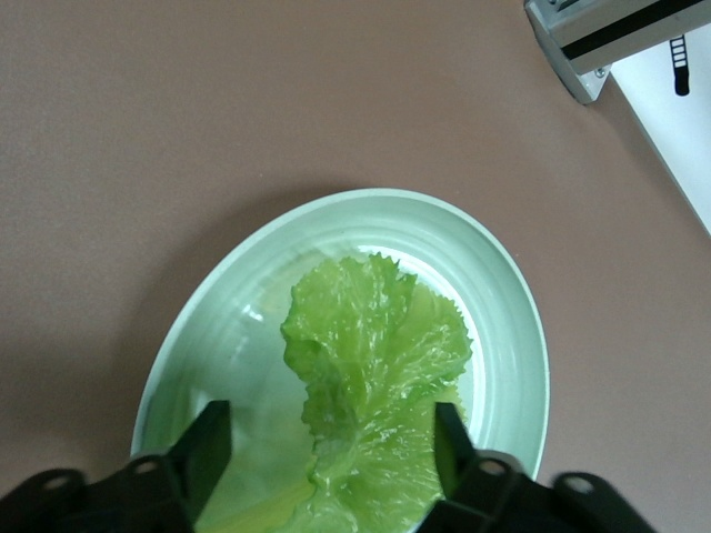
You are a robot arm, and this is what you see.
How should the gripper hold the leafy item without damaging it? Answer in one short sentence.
Pinch it gently, because the leaf is soft and tears or bruises easily.
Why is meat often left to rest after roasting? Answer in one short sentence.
Resting helps the meat keep more of its juices when it is cut.
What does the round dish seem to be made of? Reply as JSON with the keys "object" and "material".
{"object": "round dish", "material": "plastic"}
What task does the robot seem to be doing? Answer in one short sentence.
It seems to be picking up a lettuce leaf from a plate or placing it there.
Along the gripper frame's vertical axis, how far is the lettuce @ x=378, y=355 from where the gripper points?
2.5 cm up
